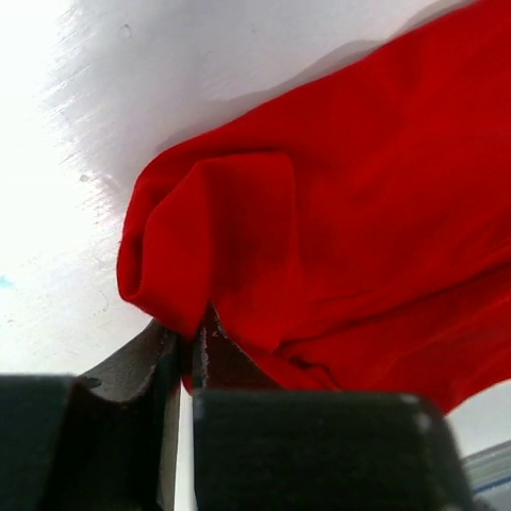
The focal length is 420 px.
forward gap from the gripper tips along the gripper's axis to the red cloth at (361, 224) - 3.3 cm.
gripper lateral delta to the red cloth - Right 6.5 cm.
